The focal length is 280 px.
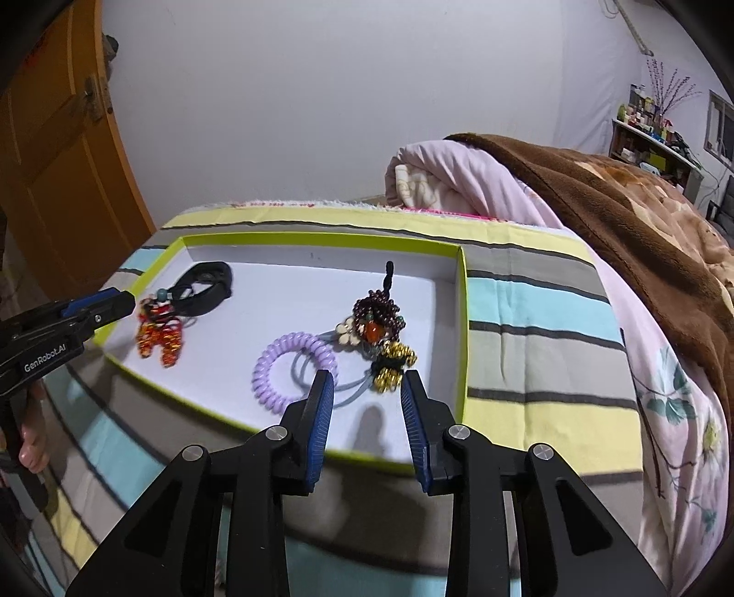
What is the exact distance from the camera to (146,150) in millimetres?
799

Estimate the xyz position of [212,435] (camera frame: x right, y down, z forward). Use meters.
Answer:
(-0.092, 0.076, 0.140)

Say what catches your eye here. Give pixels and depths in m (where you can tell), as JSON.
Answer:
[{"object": "beaded tassel", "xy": [379, 322], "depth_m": 0.167}, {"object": "wristband", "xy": [207, 287]}, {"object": "brown blanket", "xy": [620, 221]}, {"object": "purple coil", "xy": [294, 370], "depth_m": 0.167}, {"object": "red beads", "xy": [161, 335], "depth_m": 0.183}]

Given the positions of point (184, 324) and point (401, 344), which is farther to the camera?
point (184, 324)

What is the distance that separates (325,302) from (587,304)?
217mm

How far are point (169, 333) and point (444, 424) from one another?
20.5 cm

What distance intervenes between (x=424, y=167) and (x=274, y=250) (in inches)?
15.62

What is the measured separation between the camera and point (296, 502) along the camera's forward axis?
0.12 m

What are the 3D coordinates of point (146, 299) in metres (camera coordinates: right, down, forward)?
(-0.211, -0.009, 0.213)

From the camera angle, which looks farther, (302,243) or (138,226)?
(138,226)

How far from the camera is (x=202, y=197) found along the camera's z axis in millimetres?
1048

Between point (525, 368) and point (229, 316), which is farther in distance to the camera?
point (229, 316)

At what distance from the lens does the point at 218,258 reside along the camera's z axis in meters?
0.26

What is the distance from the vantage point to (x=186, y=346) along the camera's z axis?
187 mm

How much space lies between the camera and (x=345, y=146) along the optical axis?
1057mm

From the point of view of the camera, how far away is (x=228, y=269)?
222mm

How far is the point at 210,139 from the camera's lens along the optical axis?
34.69 inches

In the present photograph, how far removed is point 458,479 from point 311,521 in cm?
8.8
